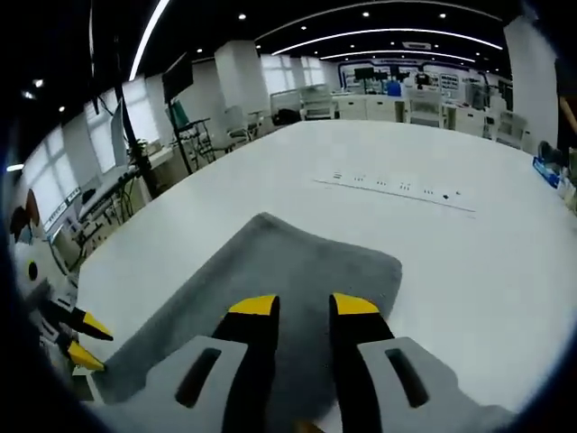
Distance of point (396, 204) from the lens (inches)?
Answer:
10in
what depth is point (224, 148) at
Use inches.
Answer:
105in
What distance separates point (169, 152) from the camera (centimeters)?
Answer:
164cm
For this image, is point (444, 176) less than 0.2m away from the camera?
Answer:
no
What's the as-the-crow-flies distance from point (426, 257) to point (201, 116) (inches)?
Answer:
195in
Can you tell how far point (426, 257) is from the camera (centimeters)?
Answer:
17cm
